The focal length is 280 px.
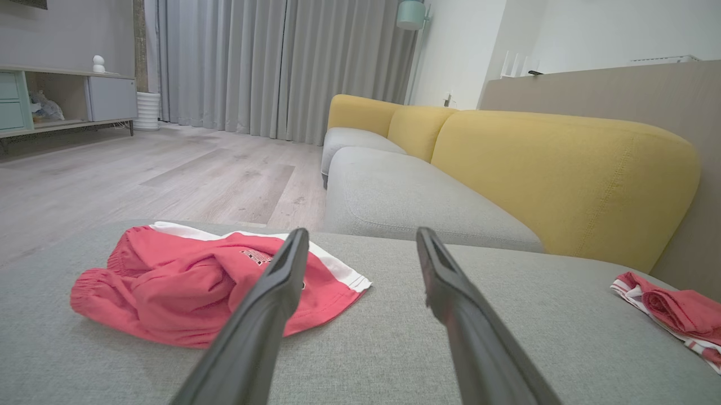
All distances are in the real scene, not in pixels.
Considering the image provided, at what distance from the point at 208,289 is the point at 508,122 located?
1.182m

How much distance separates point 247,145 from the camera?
273.0 cm

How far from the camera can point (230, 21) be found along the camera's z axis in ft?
9.619

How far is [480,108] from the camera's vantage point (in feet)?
5.911

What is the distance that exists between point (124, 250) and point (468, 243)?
2.112 ft

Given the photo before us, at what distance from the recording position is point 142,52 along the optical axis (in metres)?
2.469

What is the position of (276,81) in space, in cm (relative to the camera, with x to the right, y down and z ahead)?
(-100.0, -158.9, 323.2)

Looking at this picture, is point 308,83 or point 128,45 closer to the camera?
point 128,45

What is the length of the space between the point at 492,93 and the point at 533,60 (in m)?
0.358

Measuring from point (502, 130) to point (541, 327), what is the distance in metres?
0.957

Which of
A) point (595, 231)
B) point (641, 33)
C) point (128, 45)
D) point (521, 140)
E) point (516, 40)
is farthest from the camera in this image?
point (128, 45)

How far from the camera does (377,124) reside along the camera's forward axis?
2.728 m

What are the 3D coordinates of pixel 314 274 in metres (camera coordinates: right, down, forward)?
(-0.050, 0.063, 0.293)

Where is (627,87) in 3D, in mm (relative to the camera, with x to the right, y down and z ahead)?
(912, -440, 896)

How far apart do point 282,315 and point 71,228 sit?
1.343m

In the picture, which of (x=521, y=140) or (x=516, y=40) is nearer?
(x=521, y=140)

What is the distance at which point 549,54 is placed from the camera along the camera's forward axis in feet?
5.138

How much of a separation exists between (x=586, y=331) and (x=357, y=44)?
3.624 meters

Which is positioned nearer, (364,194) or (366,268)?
(366,268)

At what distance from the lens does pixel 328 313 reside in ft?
0.858

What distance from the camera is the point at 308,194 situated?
1.734 meters

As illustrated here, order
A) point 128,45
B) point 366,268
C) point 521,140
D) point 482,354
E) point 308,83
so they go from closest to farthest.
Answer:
point 482,354 < point 366,268 < point 521,140 < point 128,45 < point 308,83

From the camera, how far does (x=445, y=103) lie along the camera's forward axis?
2279 millimetres
